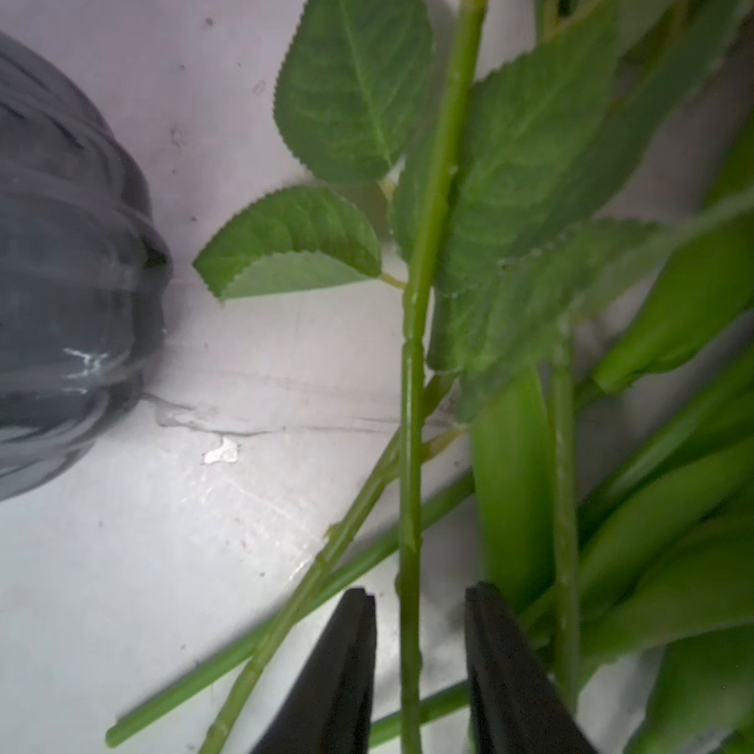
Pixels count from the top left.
**Question:** If I wanted my jaws lined up with the stem @ 408,650, how far would I slide sideways?
**Answer:** left by 2 mm

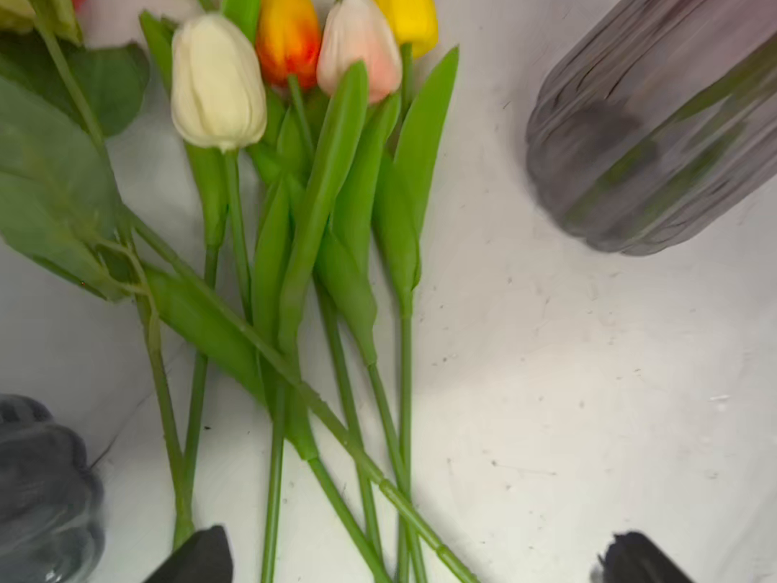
**Question:** If I wanted my jaws lined up with the stem @ 323,297, how far would I slide sideways?
1: left by 46 mm
2: right by 46 mm
**Answer:** 1

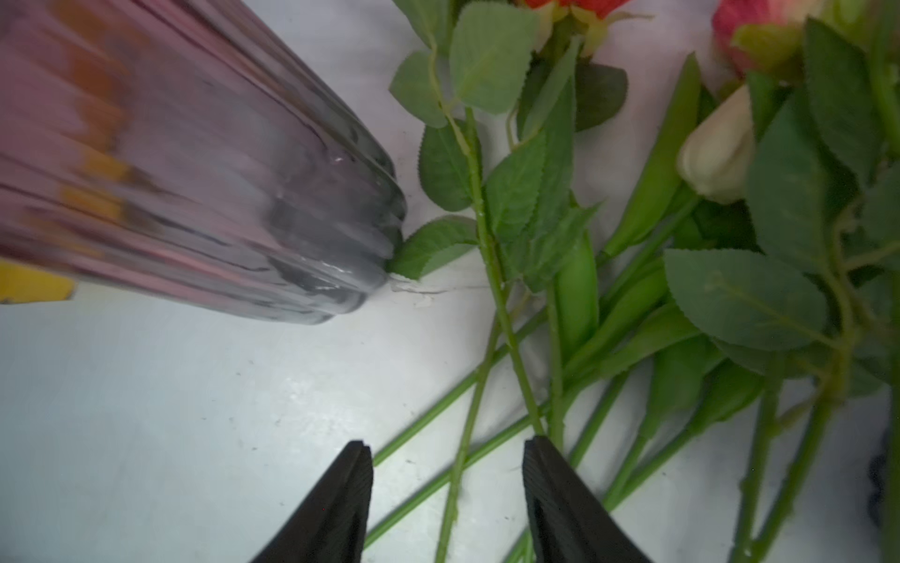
**Question:** If I wanted my jaws lined up with the stem @ 448,521, how far would I slide sideways?
**Answer:** right by 1 mm

